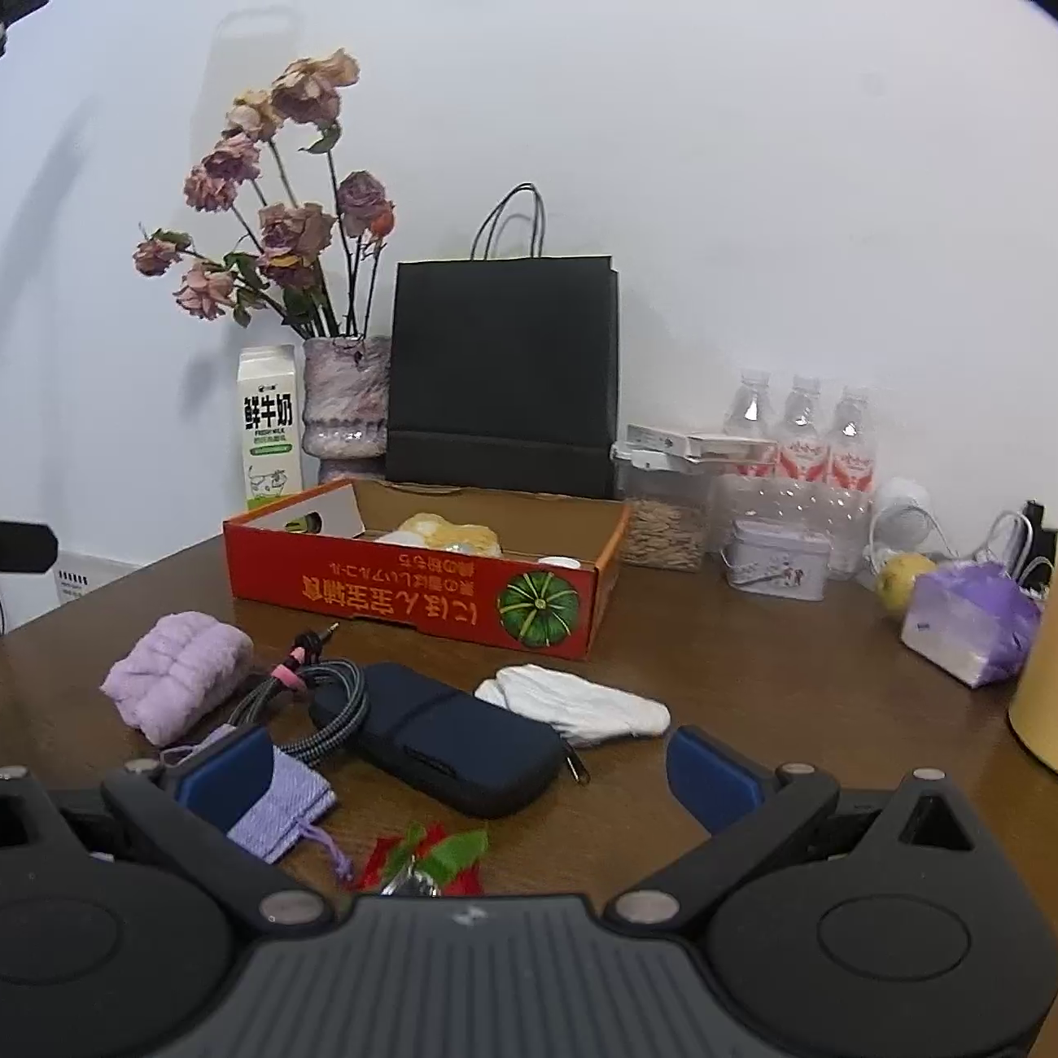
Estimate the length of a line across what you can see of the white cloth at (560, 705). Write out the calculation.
Actual size ≈ 11.1 cm
Endpoints: (483, 681), (656, 736)
Apparent size = sqrt((656 - 483)^2 + (736 - 681)^2) = 182 px
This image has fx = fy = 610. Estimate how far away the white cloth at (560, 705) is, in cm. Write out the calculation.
Depth = focal length * actual size / apparent size = 610 * 11.1 / 182 = 37.2 cm
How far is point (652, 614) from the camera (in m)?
0.511
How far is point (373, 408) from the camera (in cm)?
68.2
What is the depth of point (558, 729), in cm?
32.1
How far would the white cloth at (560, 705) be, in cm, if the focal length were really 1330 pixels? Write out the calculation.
Depth = focal length * actual size / apparent size = 1330 * 11.1 / 182 = 81.1 cm
